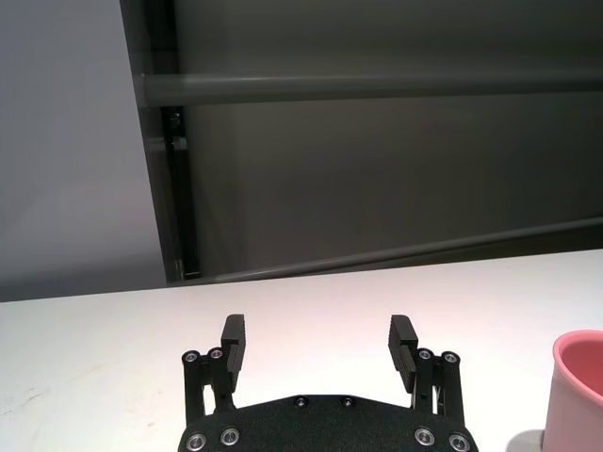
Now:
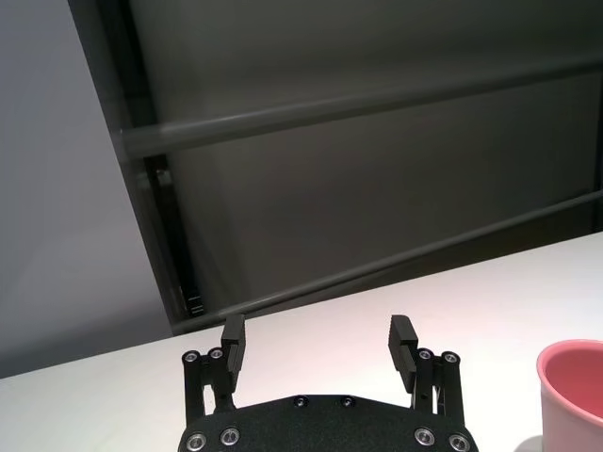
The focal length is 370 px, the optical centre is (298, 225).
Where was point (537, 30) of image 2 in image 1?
[580, 38]
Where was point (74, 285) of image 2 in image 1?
[77, 222]
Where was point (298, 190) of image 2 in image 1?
[311, 168]
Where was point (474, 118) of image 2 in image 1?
[500, 120]
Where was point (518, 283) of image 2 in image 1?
[528, 284]
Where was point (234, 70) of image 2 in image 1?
[264, 34]
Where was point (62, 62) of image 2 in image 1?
out of view
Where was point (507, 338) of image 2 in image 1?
[511, 333]
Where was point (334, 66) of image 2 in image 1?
[367, 45]
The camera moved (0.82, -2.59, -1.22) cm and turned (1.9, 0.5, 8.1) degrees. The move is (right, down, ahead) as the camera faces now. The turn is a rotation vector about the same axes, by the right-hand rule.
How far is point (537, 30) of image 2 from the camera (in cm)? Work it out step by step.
Match in image 1: (580, 38)
Lens distortion: small
With the camera's turn undone = (580, 38) rotated by (-1.9, -0.5, -8.1) degrees = (543, 18)
Parallax in y = 18 − 30 = -12 px
Pixels from centre = 18 − 225 = -207 px
Depth = (focal length × move down − pixels from centre × move ahead) ÷ parallax = (370 × (-2.59) − (-207) × (-1.22)) ÷ (-12) = (-958.3 − 252.54) ÷ (-12) = -1210.84 ÷ (-12) = 100.9 cm
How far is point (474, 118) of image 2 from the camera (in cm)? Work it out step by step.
Match in image 1: (500, 120)
Lens distortion: small
With the camera's turn undone = (500, 120) rotated by (-1.9, -0.5, -8.1) degrees = (478, 107)
Parallax in y = 107 − 118 = -11 px
Pixels from centre = 107 − 225 = -118 px
Depth = (focal length × move down − pixels from centre × move ahead) ÷ parallax = (370 × (-2.59) − (-118) × (-1.22)) ÷ (-11) = (-958.3 − 143.96) ÷ (-11) = -1102.26 ÷ (-11) = 100.2 cm
